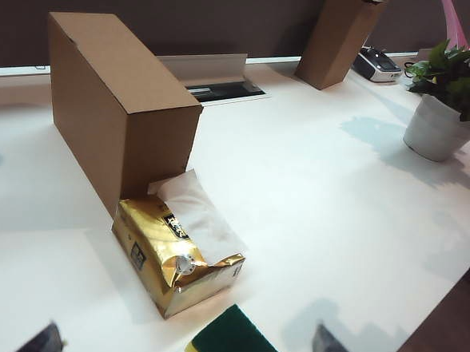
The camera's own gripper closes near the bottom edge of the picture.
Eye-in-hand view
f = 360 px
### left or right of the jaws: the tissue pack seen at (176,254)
left

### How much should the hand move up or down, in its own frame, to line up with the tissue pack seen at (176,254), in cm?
16.4 down

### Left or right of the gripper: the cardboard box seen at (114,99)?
left

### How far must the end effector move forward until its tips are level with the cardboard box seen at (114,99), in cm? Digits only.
30.4

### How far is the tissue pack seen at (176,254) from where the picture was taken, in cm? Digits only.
38.4

